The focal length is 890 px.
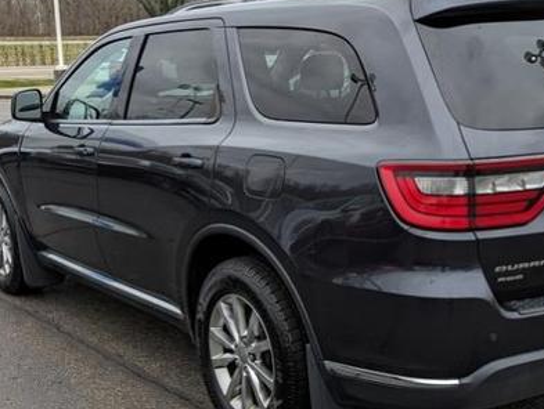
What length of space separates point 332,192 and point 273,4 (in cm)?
112

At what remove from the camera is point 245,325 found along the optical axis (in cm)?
369

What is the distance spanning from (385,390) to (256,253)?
805 mm

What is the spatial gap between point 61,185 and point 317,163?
234 centimetres

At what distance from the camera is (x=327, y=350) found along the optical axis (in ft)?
10.5

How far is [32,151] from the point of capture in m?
5.42

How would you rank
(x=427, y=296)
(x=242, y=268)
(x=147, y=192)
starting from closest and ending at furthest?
(x=427, y=296) → (x=242, y=268) → (x=147, y=192)

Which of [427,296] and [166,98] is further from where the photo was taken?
[166,98]

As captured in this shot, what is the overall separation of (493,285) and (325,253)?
60cm

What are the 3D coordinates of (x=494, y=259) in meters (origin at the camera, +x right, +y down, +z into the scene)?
(0.74, 0.18, 2.88)

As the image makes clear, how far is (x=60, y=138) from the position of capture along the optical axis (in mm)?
5112

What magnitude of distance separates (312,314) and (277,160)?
1.96 ft

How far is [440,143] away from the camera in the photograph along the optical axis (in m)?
2.86

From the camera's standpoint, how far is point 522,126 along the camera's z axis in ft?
9.79

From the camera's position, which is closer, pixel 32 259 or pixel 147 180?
pixel 147 180

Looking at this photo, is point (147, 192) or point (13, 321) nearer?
point (147, 192)

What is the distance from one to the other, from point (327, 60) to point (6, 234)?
137 inches

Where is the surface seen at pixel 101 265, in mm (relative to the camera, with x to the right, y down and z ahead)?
(-911, 333, 4838)

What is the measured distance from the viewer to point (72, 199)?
4.99 metres

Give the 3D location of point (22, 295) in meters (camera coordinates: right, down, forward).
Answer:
(-1.69, 0.62, 6.15)

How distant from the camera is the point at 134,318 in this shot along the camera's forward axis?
5561 millimetres

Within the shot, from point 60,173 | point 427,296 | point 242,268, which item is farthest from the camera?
point 60,173

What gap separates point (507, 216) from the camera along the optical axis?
9.48ft
